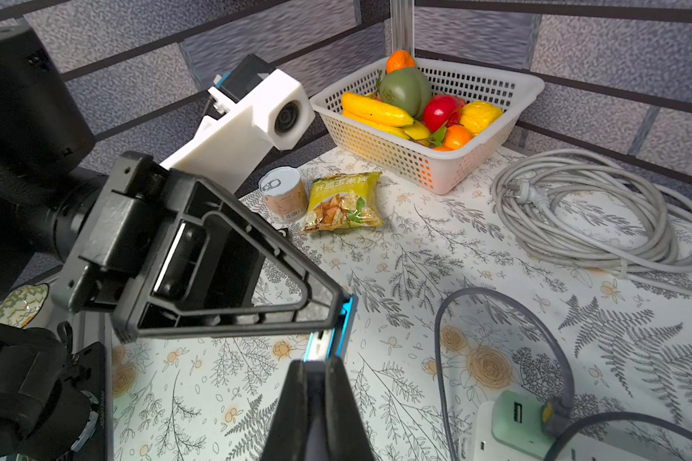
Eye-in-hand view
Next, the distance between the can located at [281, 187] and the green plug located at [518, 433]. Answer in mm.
~400 mm

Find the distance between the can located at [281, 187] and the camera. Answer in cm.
52.2 cm, roughly.

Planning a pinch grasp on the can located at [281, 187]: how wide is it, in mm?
It's about 72 mm across.

